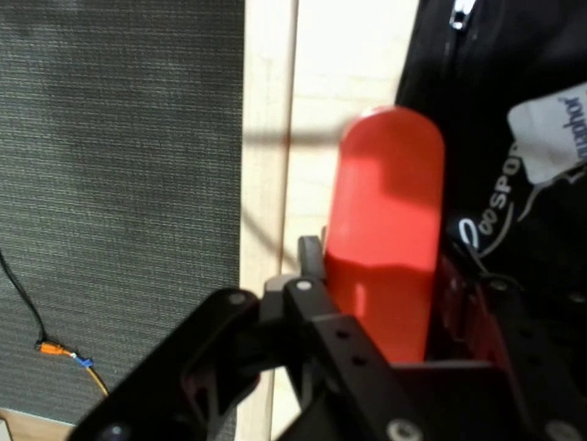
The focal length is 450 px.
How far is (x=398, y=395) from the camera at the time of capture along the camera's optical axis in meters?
0.076

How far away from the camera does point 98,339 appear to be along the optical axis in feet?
4.073

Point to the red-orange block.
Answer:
(388, 183)

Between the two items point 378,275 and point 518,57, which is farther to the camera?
point 378,275

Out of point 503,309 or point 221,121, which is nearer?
point 503,309

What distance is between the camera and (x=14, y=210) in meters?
1.130

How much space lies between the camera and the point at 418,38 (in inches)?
5.69

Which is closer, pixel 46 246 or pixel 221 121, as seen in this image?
pixel 221 121

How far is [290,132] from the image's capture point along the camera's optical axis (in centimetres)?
17.5

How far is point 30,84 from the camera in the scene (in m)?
0.987

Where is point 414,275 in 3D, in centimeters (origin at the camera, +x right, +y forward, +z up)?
(4.1, 15.2, -1.9)

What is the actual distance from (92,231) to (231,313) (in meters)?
1.102

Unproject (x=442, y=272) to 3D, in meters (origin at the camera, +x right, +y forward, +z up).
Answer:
(0.051, 0.153, -0.018)

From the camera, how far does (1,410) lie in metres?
1.475

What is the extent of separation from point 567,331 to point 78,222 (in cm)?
115.5

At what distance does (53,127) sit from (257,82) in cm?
101.2

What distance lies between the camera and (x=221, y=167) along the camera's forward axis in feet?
3.168

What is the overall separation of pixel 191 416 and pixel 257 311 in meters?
0.040
